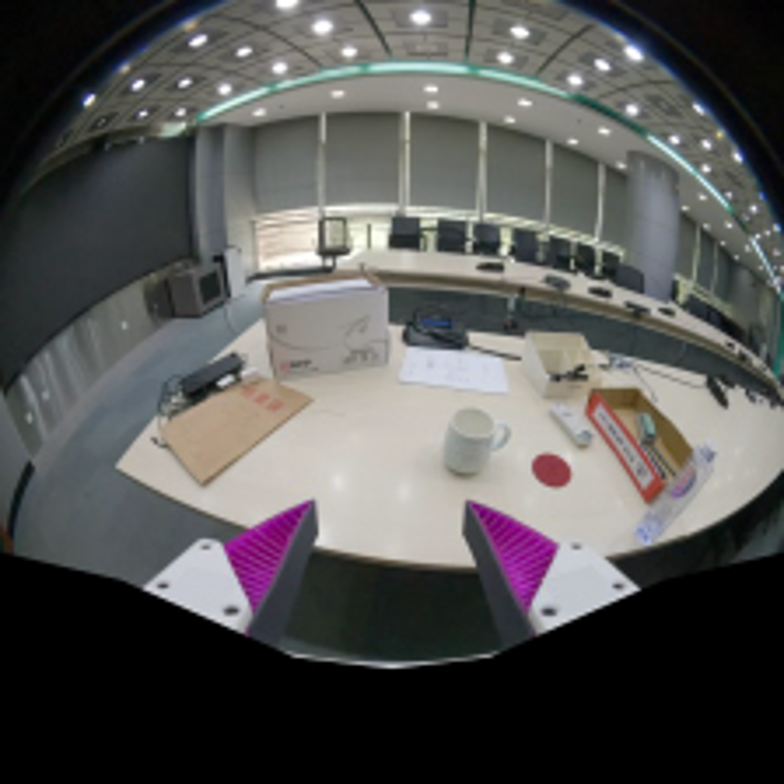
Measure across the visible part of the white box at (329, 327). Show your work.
Actual size ≈ 31.3 cm
Opposite edges: (266, 335), (388, 320)
Size in the image = √((388 − 266)² + (335 − 320)²) = 123 px
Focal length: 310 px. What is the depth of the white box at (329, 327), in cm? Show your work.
Distance = focal length × actual size / size in the image = 310 × 31.3 / 123 = 78.9 cm
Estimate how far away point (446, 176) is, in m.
4.24
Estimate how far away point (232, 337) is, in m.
2.87
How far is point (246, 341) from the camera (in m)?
0.99
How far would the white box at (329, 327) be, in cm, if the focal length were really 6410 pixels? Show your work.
Distance = focal length × actual size / size in the image = 6410 × 31.3 / 123 = 1631.2 cm
